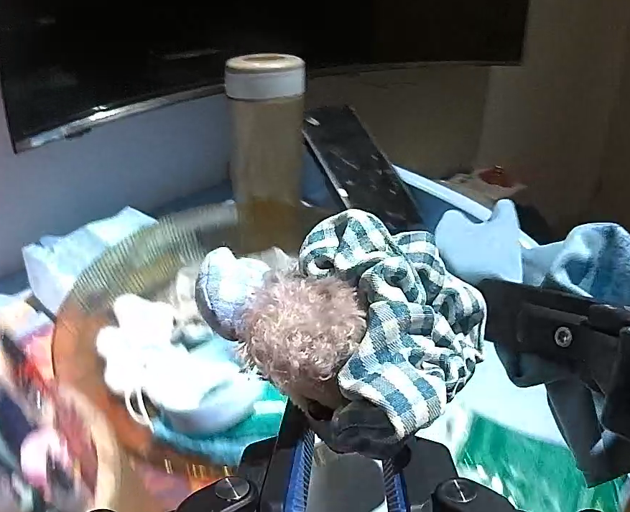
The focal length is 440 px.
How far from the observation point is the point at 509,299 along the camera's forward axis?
114mm

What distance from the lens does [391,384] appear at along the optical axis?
7.5cm

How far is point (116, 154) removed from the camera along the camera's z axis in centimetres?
48.2

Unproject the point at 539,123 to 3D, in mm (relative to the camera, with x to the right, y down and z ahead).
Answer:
(767, -474, 1344)

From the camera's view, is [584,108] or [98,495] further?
[584,108]

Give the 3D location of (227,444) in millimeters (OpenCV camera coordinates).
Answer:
(-53, 109, 238)

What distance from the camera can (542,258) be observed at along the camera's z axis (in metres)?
0.12

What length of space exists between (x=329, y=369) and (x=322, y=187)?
355 millimetres

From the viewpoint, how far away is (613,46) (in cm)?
156.0

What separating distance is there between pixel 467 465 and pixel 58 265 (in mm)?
351

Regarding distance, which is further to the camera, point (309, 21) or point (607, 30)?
point (607, 30)

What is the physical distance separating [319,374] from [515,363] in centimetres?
6.3

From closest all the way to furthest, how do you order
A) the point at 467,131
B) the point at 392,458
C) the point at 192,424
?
the point at 392,458
the point at 192,424
the point at 467,131

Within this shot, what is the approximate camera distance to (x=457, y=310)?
3.62 inches

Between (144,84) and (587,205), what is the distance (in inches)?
98.89

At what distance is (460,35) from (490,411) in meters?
0.63

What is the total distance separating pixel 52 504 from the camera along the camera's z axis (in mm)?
113

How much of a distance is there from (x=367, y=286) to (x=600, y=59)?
6.824 feet

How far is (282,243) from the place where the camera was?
417mm

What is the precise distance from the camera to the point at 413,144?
90.2 centimetres

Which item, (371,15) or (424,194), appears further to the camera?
(371,15)

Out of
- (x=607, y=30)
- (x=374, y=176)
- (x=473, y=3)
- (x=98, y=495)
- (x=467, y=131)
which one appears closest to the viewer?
(x=98, y=495)

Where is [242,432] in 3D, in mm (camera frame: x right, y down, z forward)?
(-44, 103, 244)
